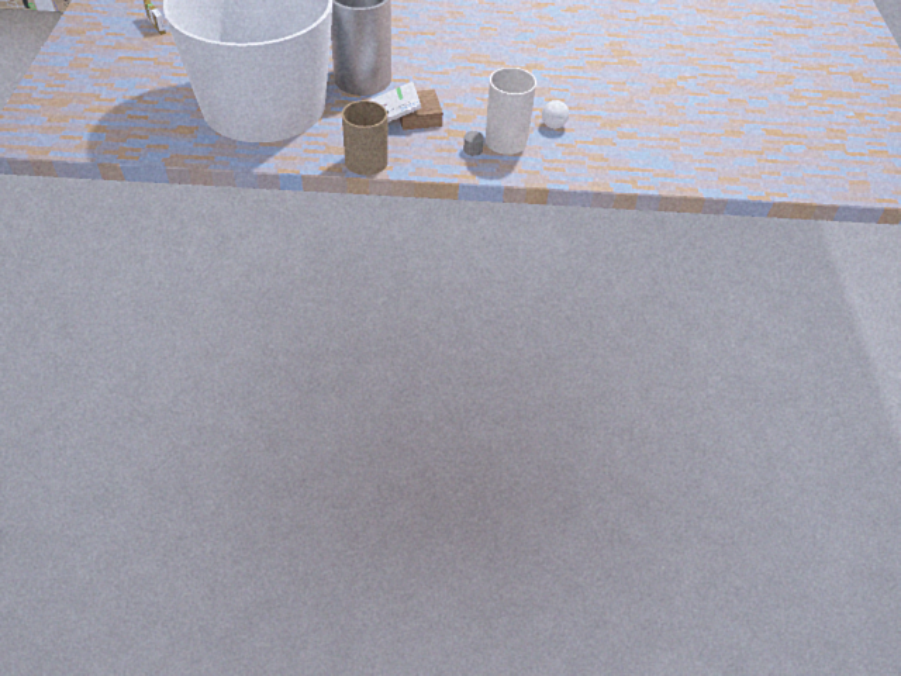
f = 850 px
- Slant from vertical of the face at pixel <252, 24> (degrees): 8°
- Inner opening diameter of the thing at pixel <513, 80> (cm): 6.0 centimeters
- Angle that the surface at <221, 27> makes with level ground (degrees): 82°
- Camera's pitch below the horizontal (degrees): 50°
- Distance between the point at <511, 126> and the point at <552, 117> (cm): 8.7 centimeters
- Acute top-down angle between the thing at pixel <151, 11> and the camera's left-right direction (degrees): 57°
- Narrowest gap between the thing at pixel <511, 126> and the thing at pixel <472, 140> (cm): 0.9 centimeters
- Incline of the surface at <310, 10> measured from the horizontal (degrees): 83°
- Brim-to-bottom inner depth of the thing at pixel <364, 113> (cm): 7.5 centimeters
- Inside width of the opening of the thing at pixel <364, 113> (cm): 5.5 centimeters
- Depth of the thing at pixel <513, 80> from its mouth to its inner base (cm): 9.6 centimeters
